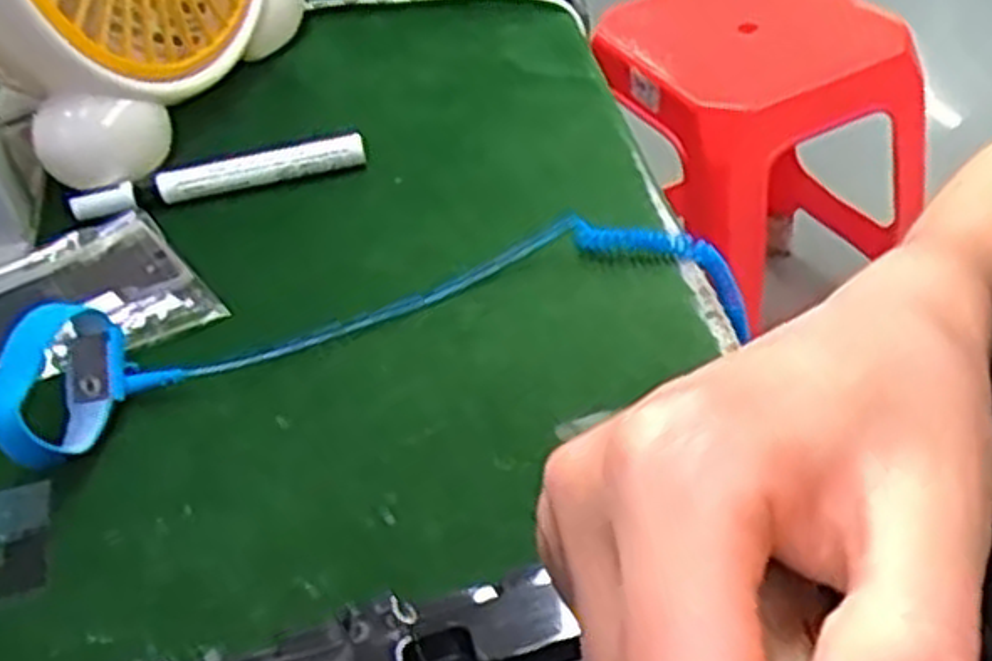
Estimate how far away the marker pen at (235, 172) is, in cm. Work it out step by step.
Edges: (69, 208), (364, 147)
Real span across the line of sight ≈ 15.0 cm
Span in pixels = √((364 − 69)² + (208 − 147)²) = 301 px
Focal length ≈ 1130 px
Distance = focal length × real span ÷ span in pixels = 1130 × 15.0 ÷ 301 = 56.3 cm
